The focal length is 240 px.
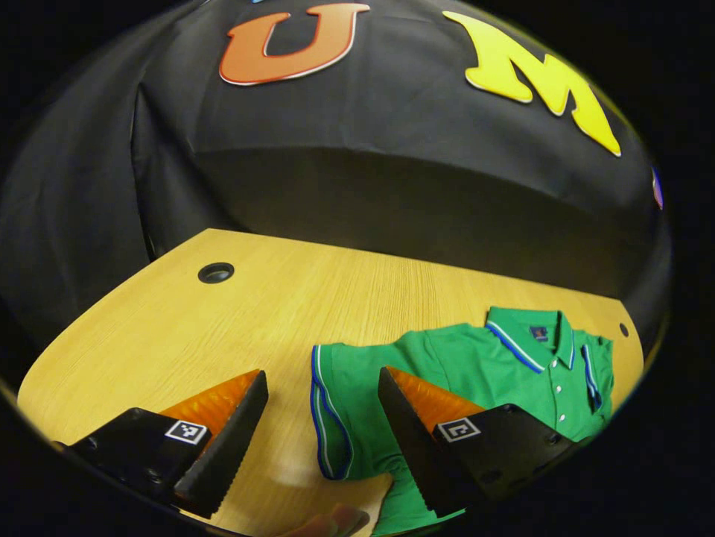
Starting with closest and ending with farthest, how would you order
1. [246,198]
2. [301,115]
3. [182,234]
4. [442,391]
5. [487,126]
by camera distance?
[442,391] → [487,126] → [301,115] → [246,198] → [182,234]

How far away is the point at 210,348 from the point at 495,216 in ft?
1.318

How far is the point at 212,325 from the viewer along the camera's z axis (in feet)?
0.658

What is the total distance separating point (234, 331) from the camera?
7.92 inches

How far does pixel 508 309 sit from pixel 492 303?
0.097ft

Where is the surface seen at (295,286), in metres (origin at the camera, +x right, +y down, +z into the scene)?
(-0.076, 0.024, 0.283)

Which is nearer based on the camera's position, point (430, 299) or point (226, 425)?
point (226, 425)

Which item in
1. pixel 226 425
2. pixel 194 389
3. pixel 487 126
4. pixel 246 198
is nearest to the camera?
pixel 226 425

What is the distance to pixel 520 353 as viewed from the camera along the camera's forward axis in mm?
200

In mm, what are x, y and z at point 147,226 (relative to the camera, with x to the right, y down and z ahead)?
(-511, -126, 407)

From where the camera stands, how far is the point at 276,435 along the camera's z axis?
11.8 cm

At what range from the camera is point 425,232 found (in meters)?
0.351

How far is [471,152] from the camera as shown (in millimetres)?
261

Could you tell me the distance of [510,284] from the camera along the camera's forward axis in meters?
0.348

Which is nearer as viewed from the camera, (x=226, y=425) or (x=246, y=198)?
(x=226, y=425)

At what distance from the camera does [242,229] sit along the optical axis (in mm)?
407

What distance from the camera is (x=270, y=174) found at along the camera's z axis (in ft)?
1.081

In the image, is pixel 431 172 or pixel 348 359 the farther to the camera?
pixel 431 172

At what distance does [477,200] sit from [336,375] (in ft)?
1.004

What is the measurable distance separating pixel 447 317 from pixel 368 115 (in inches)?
12.37

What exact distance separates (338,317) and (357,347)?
0.168ft

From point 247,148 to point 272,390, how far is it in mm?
375

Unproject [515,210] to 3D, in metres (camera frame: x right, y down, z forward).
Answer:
(0.239, -0.097, 0.289)
